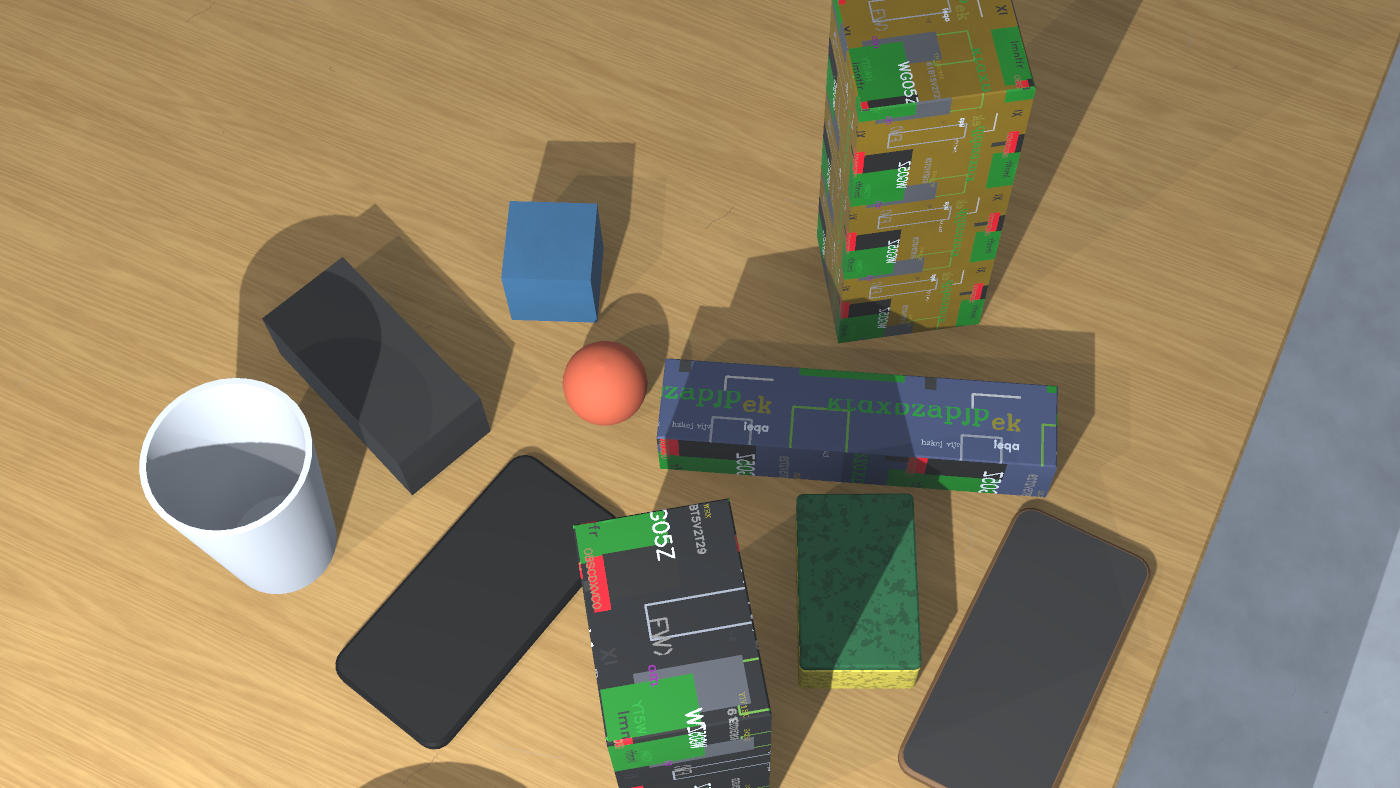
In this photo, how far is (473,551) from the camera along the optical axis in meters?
0.897

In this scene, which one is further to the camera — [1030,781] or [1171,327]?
[1171,327]

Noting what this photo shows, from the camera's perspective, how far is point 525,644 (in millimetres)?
877

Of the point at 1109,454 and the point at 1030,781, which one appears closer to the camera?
the point at 1030,781

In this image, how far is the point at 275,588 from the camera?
888mm

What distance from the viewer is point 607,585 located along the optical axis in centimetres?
72.7

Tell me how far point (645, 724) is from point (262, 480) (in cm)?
29.2

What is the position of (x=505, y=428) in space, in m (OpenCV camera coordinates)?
(-0.100, 0.018, 0.935)

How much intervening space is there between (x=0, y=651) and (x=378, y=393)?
222 mm

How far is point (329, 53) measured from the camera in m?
1.039

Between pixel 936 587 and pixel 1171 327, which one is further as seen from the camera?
pixel 1171 327

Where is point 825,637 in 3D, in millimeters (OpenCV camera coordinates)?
(58, 113, 844)

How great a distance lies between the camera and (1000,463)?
877 mm

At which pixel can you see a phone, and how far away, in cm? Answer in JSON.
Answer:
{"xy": [472, 604], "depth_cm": 88.5}

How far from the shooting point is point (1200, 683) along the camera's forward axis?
1.641 meters

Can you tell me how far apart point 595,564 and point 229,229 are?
1.218 ft

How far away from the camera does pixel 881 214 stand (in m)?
0.837

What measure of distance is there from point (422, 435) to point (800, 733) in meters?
0.233
